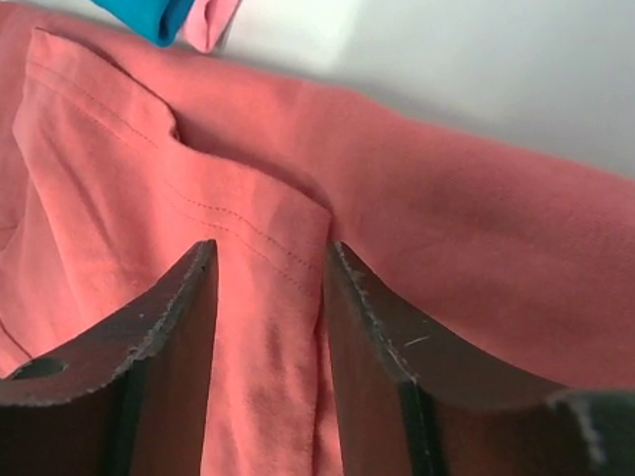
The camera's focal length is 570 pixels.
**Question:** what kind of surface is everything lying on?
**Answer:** it's lying on a plain, smooth, pale grey or whitish surface.

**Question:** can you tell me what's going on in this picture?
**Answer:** two dark gripper fingers are positioned over a coral-pink piece of fabric with a folded, stitched edge, with bits of teal and pink items at the top.

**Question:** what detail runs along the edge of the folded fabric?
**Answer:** a line of stitching

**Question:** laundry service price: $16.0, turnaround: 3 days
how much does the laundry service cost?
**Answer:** the laundry service costs $16.0.

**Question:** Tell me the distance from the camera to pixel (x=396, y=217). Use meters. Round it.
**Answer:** 0.16 m

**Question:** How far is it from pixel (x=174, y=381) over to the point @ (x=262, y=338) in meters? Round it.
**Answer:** 0.08 m

